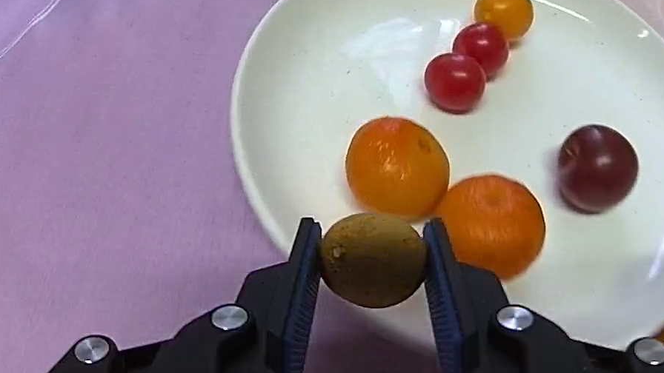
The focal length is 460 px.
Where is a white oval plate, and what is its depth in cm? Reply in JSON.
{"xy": [337, 56], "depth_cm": 24.7}
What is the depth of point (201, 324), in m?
0.075
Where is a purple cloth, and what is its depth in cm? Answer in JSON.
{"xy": [44, 186], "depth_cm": 19.2}
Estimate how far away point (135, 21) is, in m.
0.264
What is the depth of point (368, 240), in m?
0.107
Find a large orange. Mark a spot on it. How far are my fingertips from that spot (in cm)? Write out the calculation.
Where the fingertips would meet: pixel (368, 239), depth ≈ 13.1 cm
Large orange: pixel (399, 169), depth ≈ 17.1 cm
Forward = object depth − fingertip depth = 17.1 − 13.1 = 4.0 cm
Right of the fingertips ≈ 1.1 cm
Down from the fingertips ≈ -1.6 cm
Straight-line distance = √(forward² + right² + down²) = √(4.0² + 1.1² + (-1.6)²) = 4.4 cm
